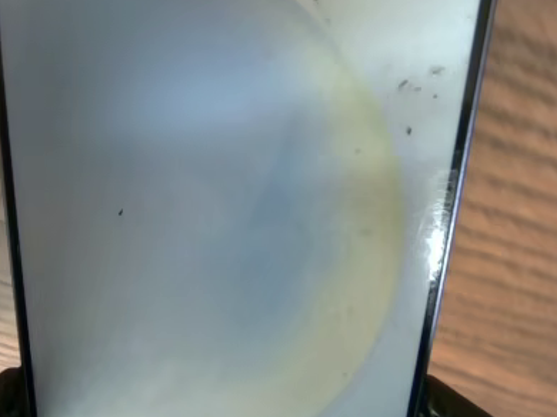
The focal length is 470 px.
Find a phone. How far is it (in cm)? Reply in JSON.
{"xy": [234, 107], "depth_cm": 7.1}
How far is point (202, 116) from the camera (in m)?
0.072
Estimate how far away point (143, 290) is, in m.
0.081
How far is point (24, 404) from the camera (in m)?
0.088
